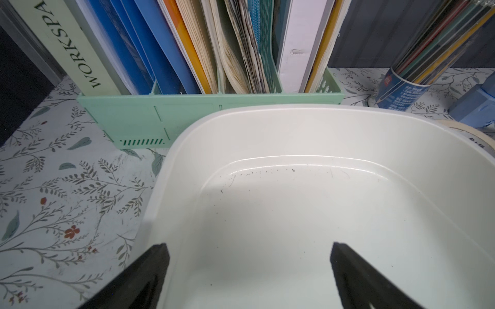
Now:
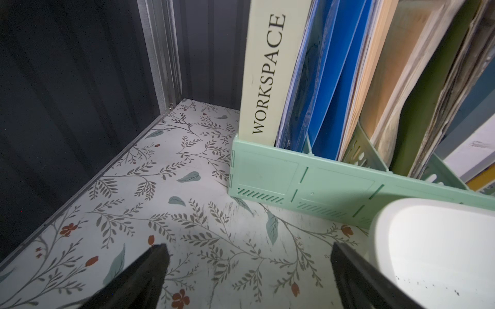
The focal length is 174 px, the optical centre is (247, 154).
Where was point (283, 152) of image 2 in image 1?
[126, 98]
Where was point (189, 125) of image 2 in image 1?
hidden
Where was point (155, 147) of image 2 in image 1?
[41, 124]
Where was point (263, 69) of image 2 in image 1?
[46, 21]
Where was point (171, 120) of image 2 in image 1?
[58, 94]
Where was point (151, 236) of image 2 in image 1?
[43, 198]
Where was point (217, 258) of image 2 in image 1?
[104, 198]
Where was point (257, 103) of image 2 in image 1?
[72, 58]
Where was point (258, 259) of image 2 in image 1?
[141, 190]
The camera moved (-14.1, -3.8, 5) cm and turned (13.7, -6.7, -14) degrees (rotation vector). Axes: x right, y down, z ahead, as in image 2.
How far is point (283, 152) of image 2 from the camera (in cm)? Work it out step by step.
Match in image 1: (126, 98)
Lens distortion: small
Without the rotation = (126, 98) rotated by (-13.7, 6.7, 14) degrees = (170, 122)
Shift in x = 170 − 283 = -113 px
Pixels from centre = 170 − 247 = -77 px
Depth = (focal length × move right − pixels from centre × move ahead) ÷ shift = (174 × (-14.1) − (-77) × 5) ÷ (-113) = (-2453.4 − (-385)) ÷ (-113) = -2068.4 ÷ (-113) = 18.3 cm
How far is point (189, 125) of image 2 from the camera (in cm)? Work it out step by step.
Match in image 1: hidden, so can't triangulate
Depth by eye ≈ 34.0 cm
